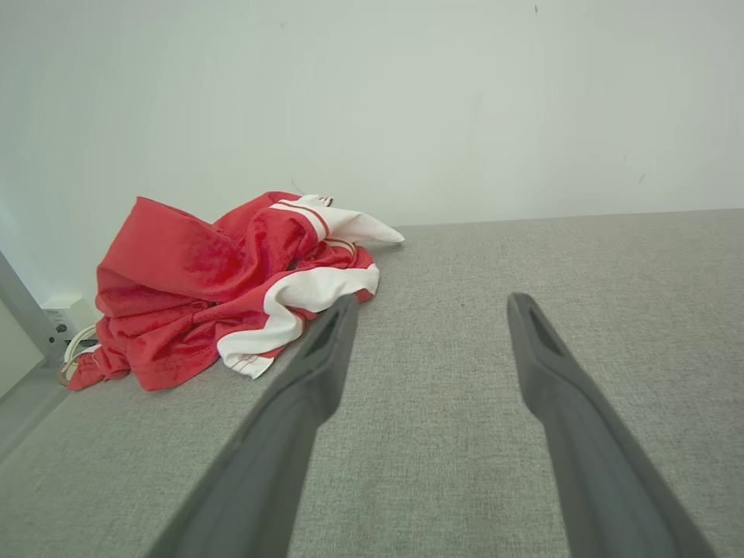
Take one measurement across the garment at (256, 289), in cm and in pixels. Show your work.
True span ≈ 19.8 cm
Endpoints: (98, 296), (377, 284)
Apparent span = √((377 − 98)² + (296 − 284)²) = 279 px
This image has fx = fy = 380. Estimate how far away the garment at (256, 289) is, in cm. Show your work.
Depth = focal length × true span ÷ apparent span = 380 × 19.8 ÷ 279 = 27.0 cm
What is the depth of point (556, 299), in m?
0.284
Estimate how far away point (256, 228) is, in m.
0.316
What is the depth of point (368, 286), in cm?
30.3
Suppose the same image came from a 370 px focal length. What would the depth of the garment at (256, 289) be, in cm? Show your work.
Depth = focal length × true span ÷ apparent span = 370 × 19.8 ÷ 279 = 26.3 cm
